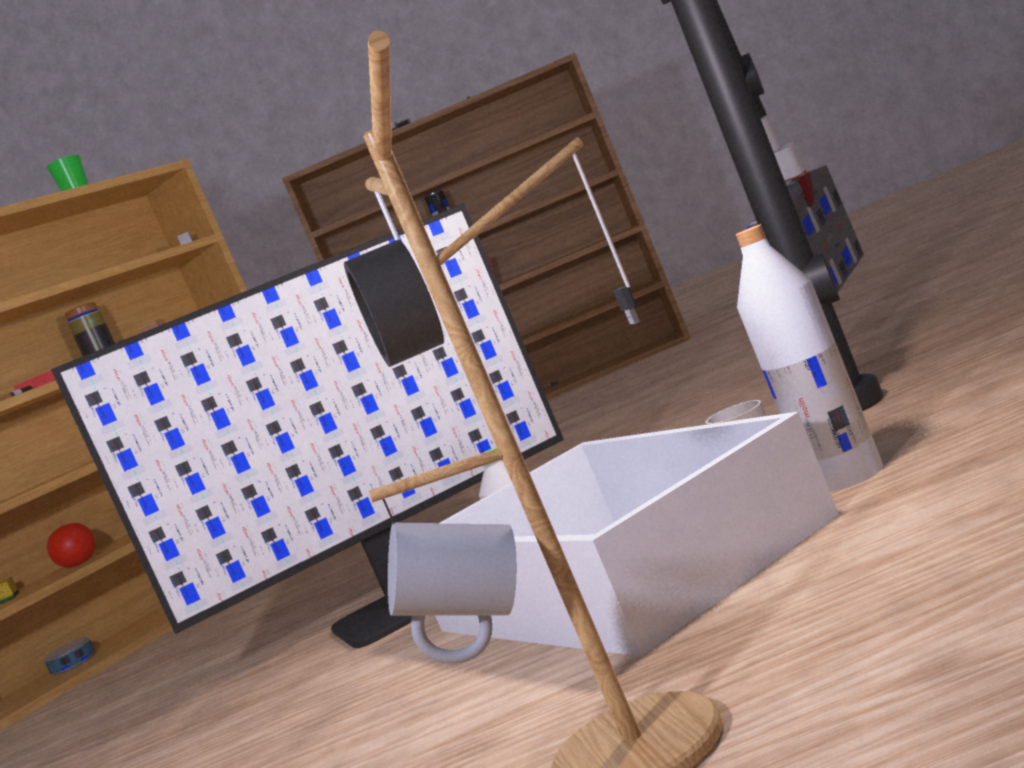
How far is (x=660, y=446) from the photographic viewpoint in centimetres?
141.4

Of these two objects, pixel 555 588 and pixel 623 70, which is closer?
pixel 555 588

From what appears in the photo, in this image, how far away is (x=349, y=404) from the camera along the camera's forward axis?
5.179 ft

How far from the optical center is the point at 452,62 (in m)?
4.71

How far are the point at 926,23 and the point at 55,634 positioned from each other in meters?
4.11

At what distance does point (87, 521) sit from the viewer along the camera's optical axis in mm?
2251

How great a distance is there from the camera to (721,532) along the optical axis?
115.0cm

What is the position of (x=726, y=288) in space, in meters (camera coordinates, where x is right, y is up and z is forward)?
(0.724, 0.322, 3.903)

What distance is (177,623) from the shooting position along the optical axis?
4.872 feet

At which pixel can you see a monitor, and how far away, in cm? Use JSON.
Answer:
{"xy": [293, 430], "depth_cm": 154.9}

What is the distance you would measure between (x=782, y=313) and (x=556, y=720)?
53.1 centimetres

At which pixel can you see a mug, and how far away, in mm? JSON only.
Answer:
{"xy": [451, 578], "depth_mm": 825}

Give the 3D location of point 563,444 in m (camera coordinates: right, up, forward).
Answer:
(0.103, -0.121, 2.320)

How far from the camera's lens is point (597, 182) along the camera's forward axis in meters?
3.00

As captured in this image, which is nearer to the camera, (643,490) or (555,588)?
(555,588)

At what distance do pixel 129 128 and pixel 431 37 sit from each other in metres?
1.28

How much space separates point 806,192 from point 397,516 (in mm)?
897

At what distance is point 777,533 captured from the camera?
3.900 feet

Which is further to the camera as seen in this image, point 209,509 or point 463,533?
point 209,509
